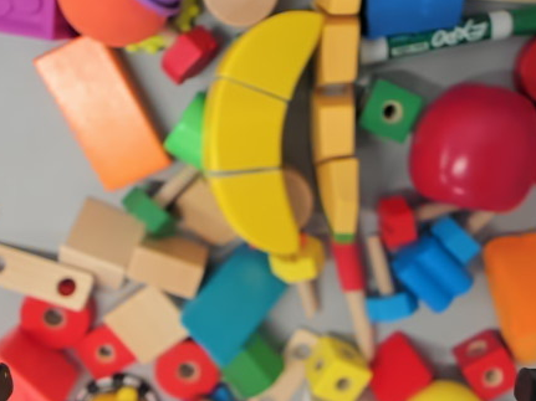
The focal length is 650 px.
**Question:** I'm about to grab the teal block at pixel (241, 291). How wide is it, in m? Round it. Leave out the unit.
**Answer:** 0.04

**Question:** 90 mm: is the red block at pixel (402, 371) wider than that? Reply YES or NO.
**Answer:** NO

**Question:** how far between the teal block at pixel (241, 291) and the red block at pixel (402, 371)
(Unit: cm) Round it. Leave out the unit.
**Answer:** 12

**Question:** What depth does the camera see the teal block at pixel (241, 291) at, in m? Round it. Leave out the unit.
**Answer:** 0.42

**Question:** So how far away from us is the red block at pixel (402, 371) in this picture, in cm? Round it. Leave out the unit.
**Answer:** 43

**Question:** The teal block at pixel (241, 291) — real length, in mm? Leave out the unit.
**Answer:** 69

